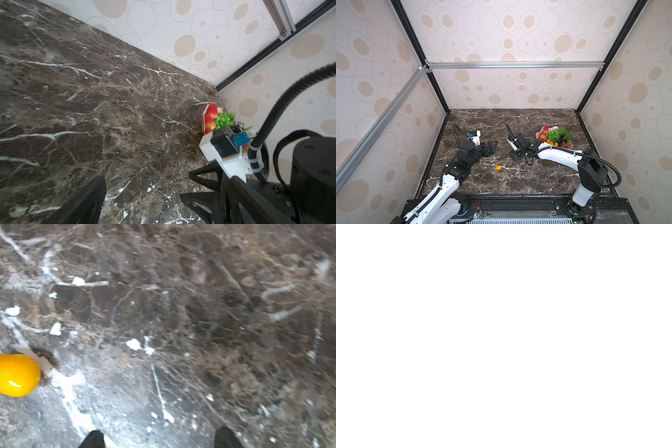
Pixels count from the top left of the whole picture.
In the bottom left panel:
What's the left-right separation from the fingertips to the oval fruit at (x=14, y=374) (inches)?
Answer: For the oval fruit at (x=14, y=374): 4.0in left.
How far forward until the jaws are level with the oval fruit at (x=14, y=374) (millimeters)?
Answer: 65mm ahead.
